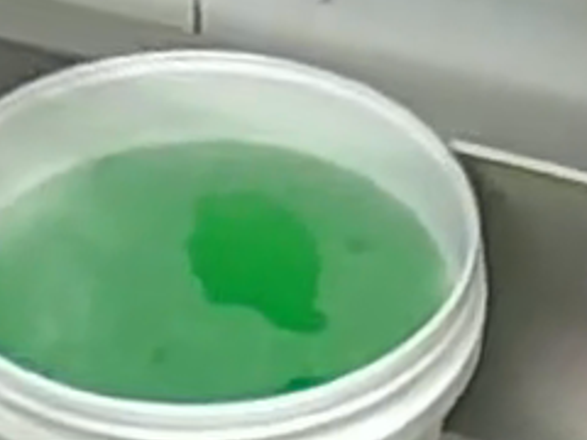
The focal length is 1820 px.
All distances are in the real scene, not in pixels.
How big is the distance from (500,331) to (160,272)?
0.235 metres

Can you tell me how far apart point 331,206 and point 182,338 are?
92 mm

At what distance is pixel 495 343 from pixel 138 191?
230 millimetres

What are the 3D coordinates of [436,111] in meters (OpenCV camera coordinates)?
(0.066, -0.050, 0.834)

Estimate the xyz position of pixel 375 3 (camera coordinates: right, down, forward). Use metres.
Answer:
(0.038, -0.099, 0.838)

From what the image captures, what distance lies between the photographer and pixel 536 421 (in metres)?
0.907

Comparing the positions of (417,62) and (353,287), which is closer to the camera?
(353,287)

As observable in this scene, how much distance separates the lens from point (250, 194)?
2.543 feet

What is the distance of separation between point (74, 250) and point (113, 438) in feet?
0.426

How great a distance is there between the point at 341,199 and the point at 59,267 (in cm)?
12.0

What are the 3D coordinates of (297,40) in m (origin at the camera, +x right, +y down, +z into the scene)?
(0.002, -0.084, 0.861)

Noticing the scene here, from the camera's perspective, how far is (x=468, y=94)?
826 millimetres

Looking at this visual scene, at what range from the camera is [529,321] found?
91.0 centimetres

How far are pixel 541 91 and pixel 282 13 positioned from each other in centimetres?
13.2

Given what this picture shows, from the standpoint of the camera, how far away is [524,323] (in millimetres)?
910

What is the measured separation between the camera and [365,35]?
0.843 metres

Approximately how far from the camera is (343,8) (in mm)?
842

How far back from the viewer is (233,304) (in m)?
0.730

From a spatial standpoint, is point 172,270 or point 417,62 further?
point 417,62

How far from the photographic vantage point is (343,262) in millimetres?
739
